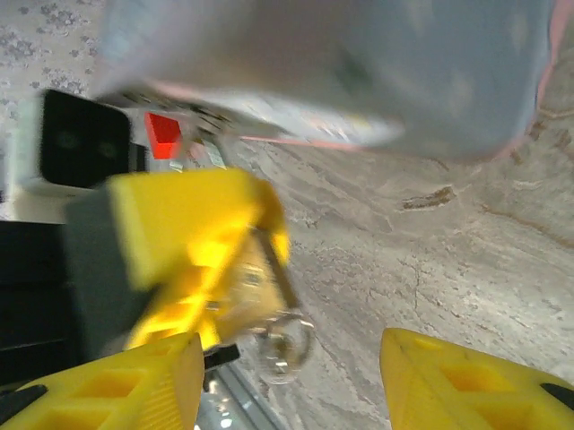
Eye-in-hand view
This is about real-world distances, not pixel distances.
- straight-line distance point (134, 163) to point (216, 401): 348 millimeters
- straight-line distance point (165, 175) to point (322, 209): 114 millimeters
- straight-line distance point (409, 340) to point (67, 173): 145 millimeters
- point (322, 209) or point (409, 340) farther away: point (322, 209)
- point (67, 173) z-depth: 146 millimeters
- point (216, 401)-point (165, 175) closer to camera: point (165, 175)
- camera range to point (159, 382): 67 millimeters
